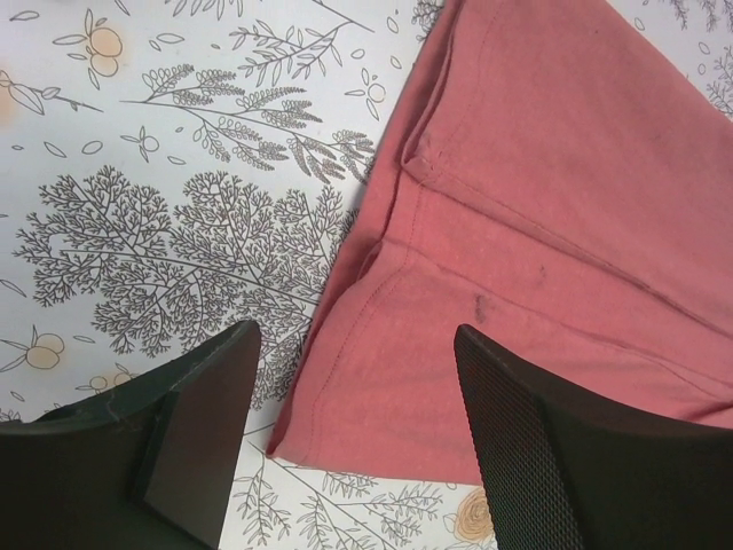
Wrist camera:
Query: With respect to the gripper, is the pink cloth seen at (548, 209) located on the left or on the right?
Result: Right, that's it.
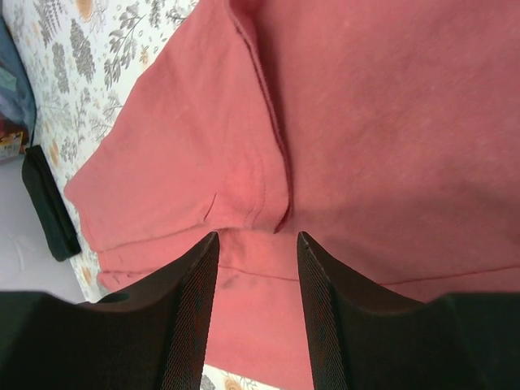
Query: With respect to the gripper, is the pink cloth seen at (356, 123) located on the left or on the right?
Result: Right, that's it.
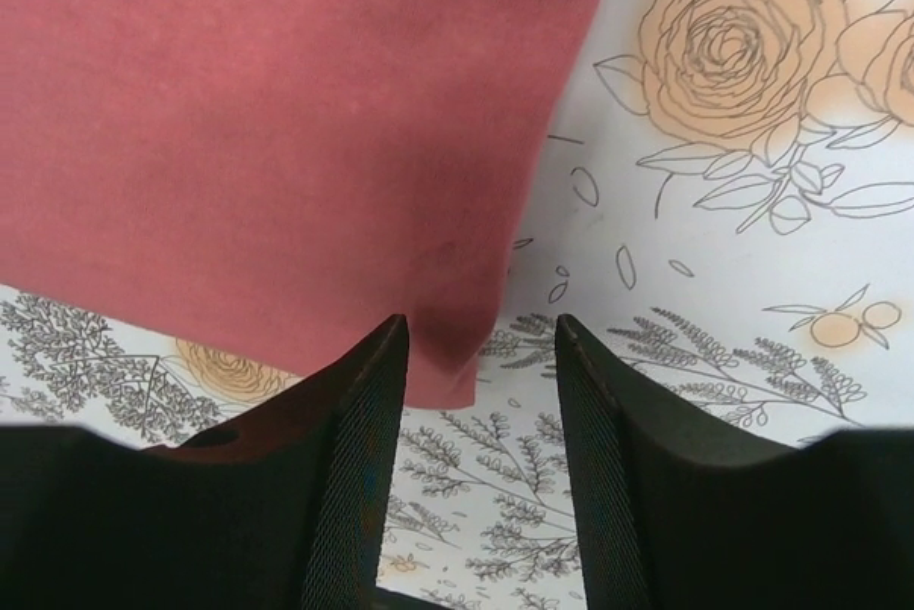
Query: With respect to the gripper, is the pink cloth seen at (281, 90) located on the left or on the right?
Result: Left, that's it.
